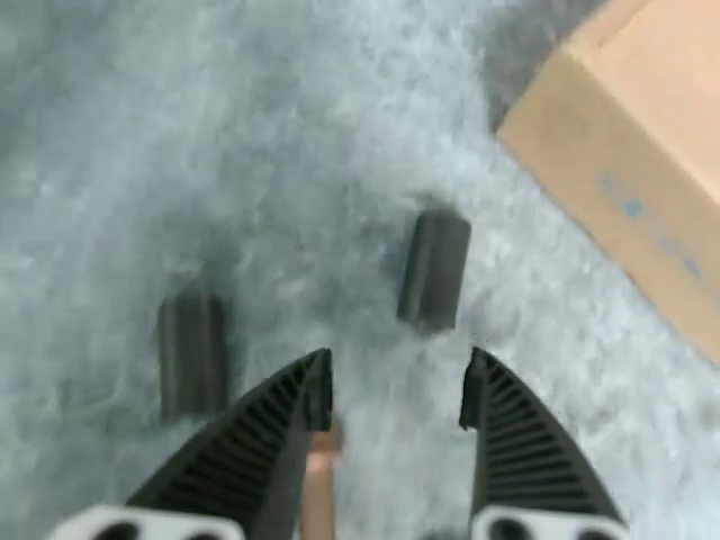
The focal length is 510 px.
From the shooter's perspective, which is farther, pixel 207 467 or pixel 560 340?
pixel 560 340

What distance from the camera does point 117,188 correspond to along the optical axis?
160 millimetres

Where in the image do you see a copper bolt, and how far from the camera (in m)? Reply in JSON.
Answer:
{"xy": [321, 483], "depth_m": 0.142}

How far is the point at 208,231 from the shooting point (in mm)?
160

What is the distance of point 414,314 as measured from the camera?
14.9cm

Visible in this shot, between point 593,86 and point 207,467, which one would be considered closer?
point 207,467

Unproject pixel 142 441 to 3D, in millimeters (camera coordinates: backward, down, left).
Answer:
(-147, 49, 67)

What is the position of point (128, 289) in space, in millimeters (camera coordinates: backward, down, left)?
(-155, 6, 74)

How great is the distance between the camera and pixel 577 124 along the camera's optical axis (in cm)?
13.8

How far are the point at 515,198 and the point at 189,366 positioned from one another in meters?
0.115

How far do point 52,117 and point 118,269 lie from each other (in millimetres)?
55

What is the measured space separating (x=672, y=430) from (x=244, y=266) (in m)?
0.144

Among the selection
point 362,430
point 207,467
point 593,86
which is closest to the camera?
point 207,467

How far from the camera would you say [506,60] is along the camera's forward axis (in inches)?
7.16

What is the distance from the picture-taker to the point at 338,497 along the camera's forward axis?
0.149 metres

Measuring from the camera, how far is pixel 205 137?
0.544 feet

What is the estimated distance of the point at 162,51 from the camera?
0.559 feet

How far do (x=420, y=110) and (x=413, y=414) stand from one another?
3.98 inches
